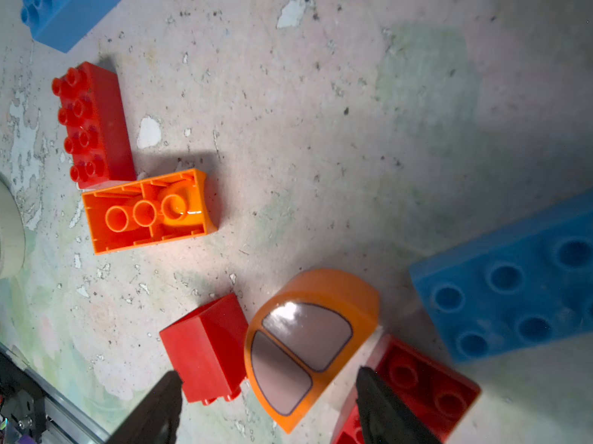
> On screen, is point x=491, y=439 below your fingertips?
yes
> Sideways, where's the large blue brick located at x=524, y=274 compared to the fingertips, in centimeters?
right 7.6 centimeters
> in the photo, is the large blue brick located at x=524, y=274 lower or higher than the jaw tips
higher
